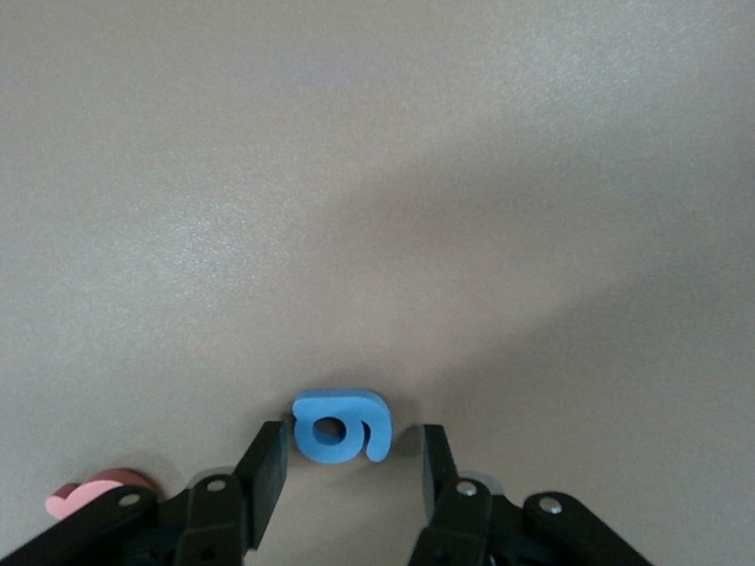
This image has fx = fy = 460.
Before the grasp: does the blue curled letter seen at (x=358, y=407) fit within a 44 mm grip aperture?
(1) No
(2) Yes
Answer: 2
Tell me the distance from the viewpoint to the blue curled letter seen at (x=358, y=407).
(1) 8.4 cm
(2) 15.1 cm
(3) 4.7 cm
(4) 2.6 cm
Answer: 2
